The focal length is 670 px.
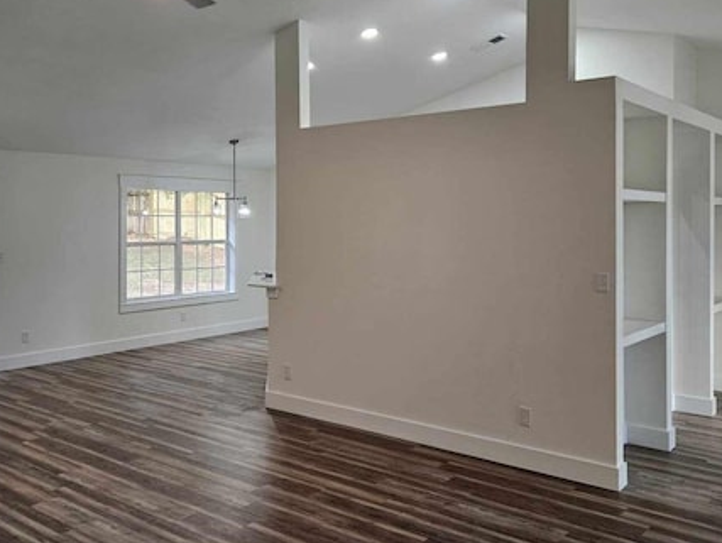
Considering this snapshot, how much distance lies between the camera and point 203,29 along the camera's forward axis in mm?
5251

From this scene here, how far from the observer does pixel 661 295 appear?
188 inches

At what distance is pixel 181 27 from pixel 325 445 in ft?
11.0

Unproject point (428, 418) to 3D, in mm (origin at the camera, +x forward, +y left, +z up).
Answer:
(4948, -487, -1050)

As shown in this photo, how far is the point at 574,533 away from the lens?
3.54m

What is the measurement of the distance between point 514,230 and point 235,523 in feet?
7.99

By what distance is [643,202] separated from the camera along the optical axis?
4.76 m

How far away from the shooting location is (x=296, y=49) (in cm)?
554

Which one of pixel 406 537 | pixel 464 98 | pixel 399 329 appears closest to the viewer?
pixel 406 537

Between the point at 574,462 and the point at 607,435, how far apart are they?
0.93 ft

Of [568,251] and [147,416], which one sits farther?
[147,416]

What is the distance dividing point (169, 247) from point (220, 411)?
3.98 meters

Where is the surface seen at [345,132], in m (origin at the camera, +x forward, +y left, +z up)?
(5.30, 0.12, 1.11)

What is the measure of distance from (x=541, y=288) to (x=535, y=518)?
54.2 inches

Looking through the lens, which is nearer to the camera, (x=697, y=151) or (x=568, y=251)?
(x=568, y=251)

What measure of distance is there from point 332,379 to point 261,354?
9.66ft

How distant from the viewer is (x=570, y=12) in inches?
163

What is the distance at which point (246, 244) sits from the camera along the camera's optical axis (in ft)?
33.2

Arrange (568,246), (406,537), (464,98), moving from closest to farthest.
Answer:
(406,537), (568,246), (464,98)

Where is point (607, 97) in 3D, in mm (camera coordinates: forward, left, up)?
(3962, -1479, 1045)

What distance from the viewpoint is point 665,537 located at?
3.51m

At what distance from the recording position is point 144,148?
814 centimetres

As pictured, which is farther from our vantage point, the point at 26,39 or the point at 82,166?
the point at 82,166
